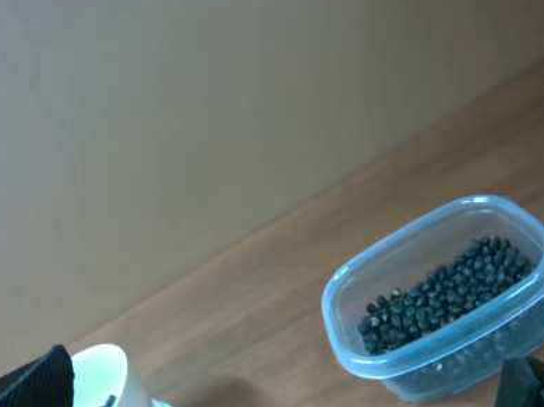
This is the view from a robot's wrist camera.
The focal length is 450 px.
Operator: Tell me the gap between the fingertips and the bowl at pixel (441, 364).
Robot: 224 millimetres
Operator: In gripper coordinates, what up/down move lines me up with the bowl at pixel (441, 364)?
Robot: down by 136 millimetres
